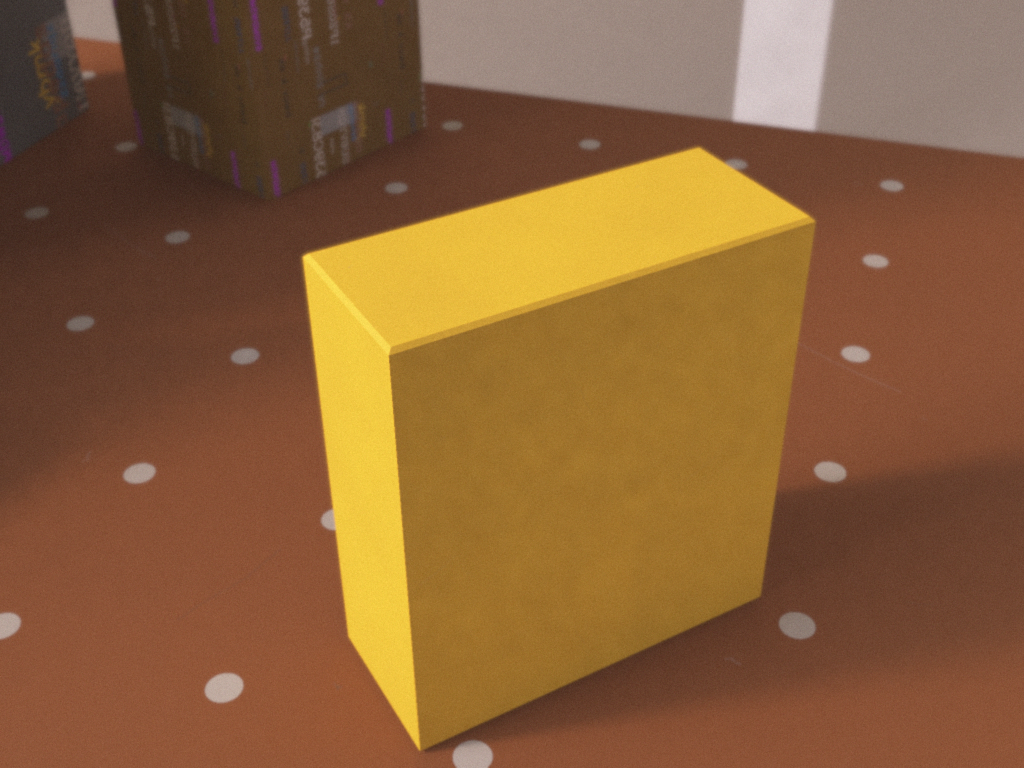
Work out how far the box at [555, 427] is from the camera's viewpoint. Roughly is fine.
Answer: 21 centimeters
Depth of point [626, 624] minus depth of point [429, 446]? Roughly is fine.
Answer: 5 centimeters
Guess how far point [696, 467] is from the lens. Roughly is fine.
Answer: 24 centimeters
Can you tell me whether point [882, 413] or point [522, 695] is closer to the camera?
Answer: Point [522, 695]
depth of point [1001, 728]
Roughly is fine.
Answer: 25 centimeters
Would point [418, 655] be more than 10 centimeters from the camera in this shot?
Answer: Yep
